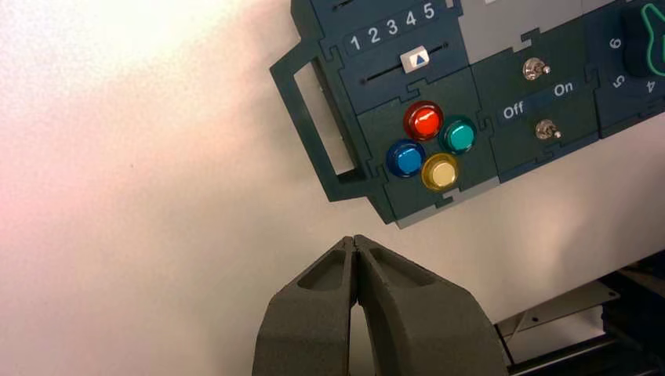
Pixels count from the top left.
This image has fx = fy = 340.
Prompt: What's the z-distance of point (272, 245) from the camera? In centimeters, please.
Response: Roughly 39.3 cm.

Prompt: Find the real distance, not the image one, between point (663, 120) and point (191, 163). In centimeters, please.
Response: It comes to 55.4 cm.

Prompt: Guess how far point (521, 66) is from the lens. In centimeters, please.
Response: 27.9 cm, roughly.

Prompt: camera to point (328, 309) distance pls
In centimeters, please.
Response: I'd estimate 7.9 cm.

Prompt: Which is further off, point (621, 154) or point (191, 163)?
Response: Point (621, 154) is further.

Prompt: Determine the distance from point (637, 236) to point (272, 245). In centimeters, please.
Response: Around 49.0 cm.

